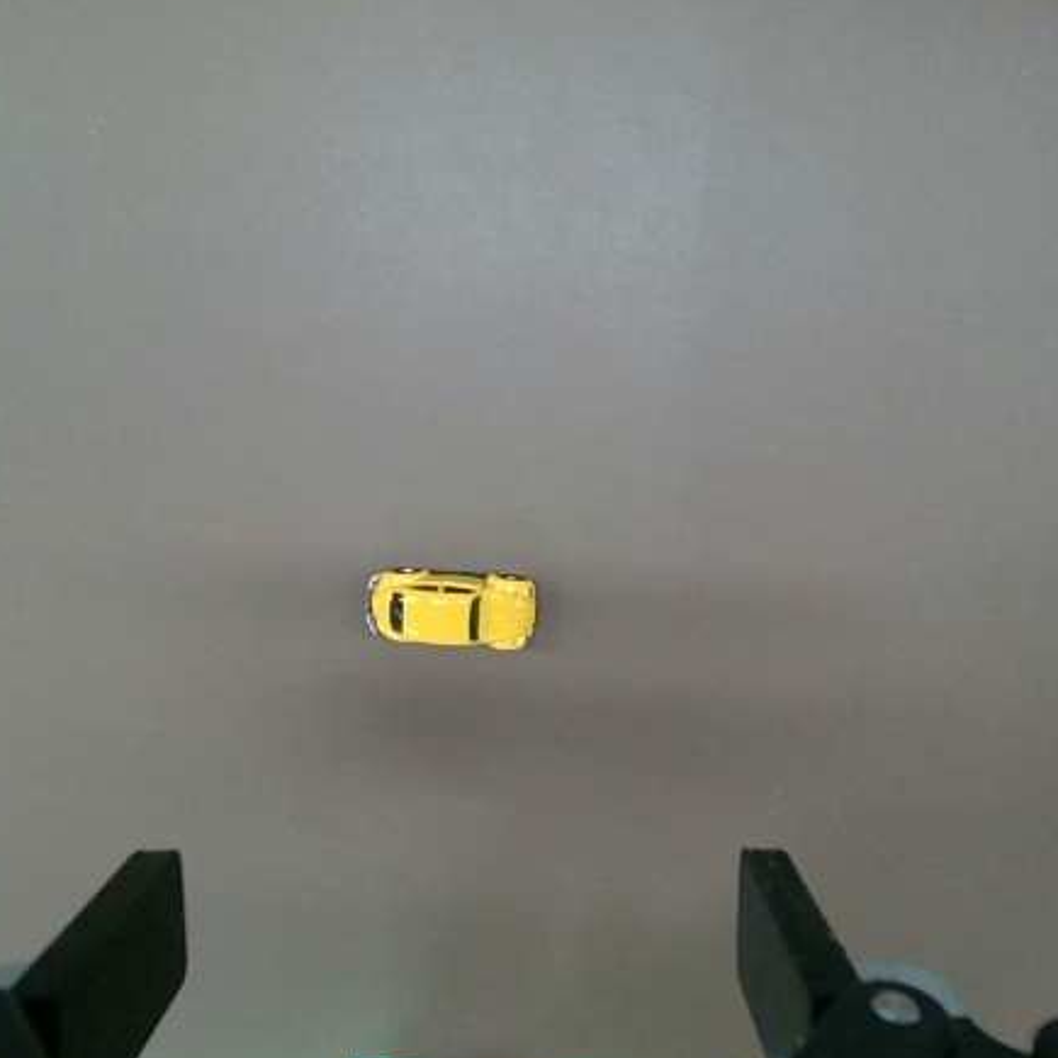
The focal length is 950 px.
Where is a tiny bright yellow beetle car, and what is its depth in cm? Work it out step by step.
Position in the image: (451, 609)
Edges: (367, 605), (539, 614)
Size in the image = sqrt((539 - 367)^2 + (614 - 605)^2) = 172 px
Real size ≈ 11.1 cm
Distance = focal length * real size / size in the image = 950 * 11.1 / 172 = 61.3 cm
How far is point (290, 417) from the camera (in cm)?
60.7
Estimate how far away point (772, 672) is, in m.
0.627
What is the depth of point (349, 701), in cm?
64.0
